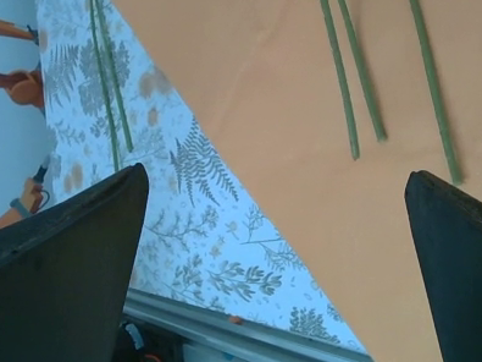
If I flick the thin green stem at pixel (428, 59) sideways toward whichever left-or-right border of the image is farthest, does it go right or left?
left
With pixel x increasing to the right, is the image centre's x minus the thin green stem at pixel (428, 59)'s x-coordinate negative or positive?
negative
